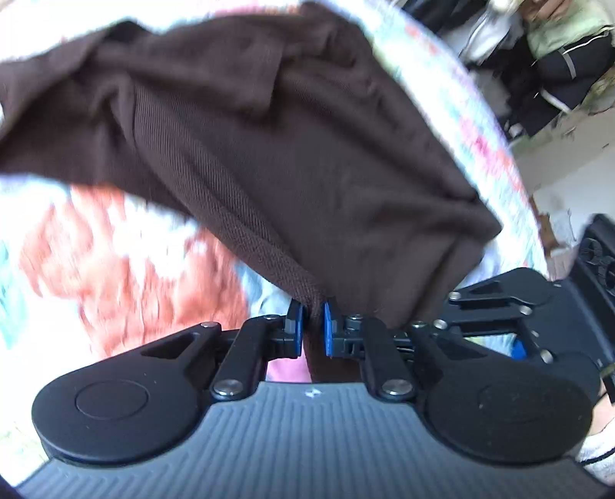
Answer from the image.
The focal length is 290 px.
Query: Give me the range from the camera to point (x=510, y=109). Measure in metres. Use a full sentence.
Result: Point (x=510, y=109) lies at roughly 1.413 metres from the camera.
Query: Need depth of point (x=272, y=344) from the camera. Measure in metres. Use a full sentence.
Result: The estimated depth of point (x=272, y=344) from the camera is 0.096 metres.
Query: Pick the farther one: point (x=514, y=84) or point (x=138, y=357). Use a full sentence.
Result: From the camera's viewpoint, the farther of point (x=514, y=84) and point (x=138, y=357) is point (x=514, y=84).
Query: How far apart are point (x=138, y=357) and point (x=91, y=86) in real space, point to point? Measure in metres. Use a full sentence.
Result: The estimated distance from point (x=91, y=86) to point (x=138, y=357) is 0.207 metres.
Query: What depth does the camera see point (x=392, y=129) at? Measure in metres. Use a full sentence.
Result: The range from the camera to point (x=392, y=129) is 0.306 metres.
